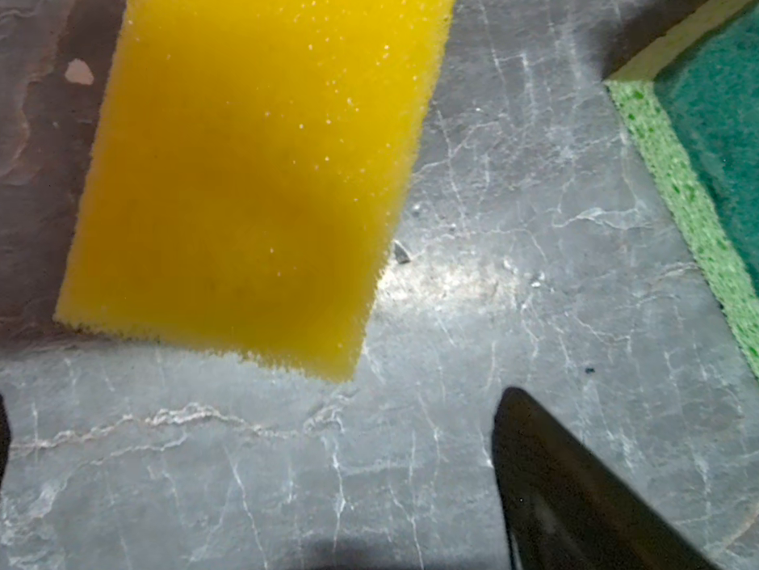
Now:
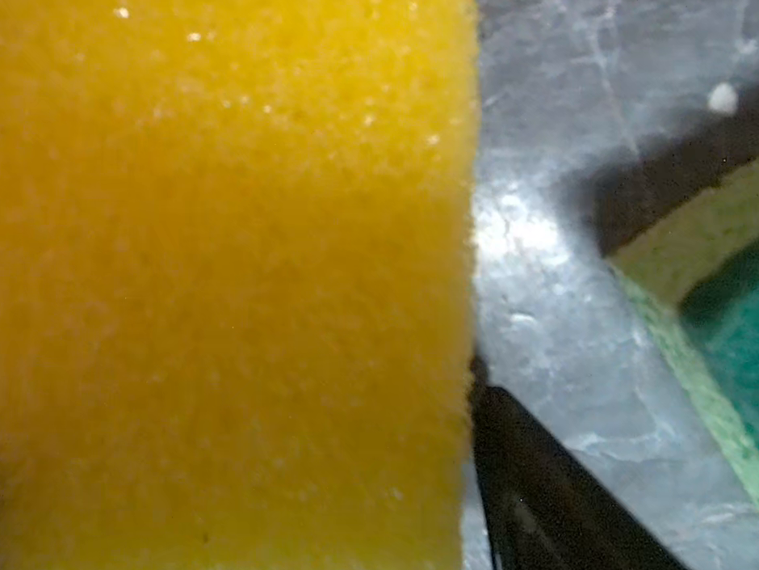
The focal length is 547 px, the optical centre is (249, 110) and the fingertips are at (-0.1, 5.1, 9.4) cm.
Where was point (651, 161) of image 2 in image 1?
[627, 20]
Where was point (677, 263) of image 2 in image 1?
[648, 65]
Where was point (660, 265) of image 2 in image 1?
[638, 71]
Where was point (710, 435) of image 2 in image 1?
[666, 204]
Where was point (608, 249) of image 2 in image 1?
[606, 75]
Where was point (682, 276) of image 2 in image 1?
[653, 68]
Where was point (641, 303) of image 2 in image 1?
[627, 101]
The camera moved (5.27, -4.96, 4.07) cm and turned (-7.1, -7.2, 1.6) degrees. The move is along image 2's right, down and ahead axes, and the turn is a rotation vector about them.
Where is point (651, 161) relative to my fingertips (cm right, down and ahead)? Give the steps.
In image 1: (627, 20)
Lens distortion: small
With the camera's turn undone = (627, 20) rotated by (7.1, 7.2, -1.6) degrees = (750, -78)
Shift in y = -78 - 161 = -239 px
Pixels from centre = -78 - 110 = -188 px
Depth = (focal length * move down - pixels from centre * move ahead) / shift = (547 * (-4.96) - (-188) * 4.07) / (-239) = (-2713.12 - (-765.16)) / (-239) = -1947.96 / (-239) = 8.2 cm
Right of the camera = (x - centre x) * depth / focal length = (651 - 249) * 8.2 / 547 = 6.0 cm
Down from the camera = (y - centre y) * depth / focal length = (161 - 110) * 8.2 / 547 = 0.8 cm
Offset = (right, down, depth) - fingertips = (6.0, 0.8, 8.2) - (-0.1, 5.1, 9.4) = (6.1, -4.3, -1.2) cm
Is that point where the fingertips would close? no
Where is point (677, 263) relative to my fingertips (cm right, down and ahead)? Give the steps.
In image 1: (648, 65)
Lens distortion: small
With the camera's turn undone = (648, 65) rotated by (7.1, 7.2, -1.6) degrees = (772, -27)
Shift in y = -27 - 263 = -290 px
Pixels from centre = -27 - 110 = -137 px
Depth = (focal length * move down - pixels from centre * move ahead) / shift = (547 * (-4.96) - (-137) * 4.07) / (-290) = (-2713.12 - (-557.59)) / (-290) = -2155.53 / (-290) = 7.4 cm
Right of the camera ≈ 5.8 cm
Down from the camera ≈ 1.9 cm
Offset = (right, down, depth) - fingertips = (5.8, 1.9, 7.4) - (-0.1, 5.1, 9.4) = (5.9, -3.2, -2.0) cm
Is that point where the fingertips would close? no
